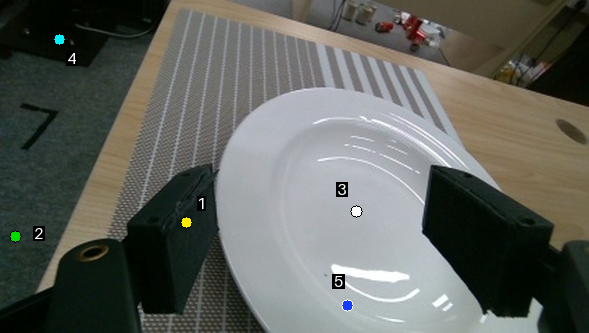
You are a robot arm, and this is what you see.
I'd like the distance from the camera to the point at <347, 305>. about 165 mm
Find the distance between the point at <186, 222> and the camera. about 71 mm
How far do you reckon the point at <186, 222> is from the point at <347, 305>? about 126 mm
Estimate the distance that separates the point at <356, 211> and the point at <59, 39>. about 1391 mm
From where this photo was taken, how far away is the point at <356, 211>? about 217 mm
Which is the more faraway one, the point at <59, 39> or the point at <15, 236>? the point at <59, 39>
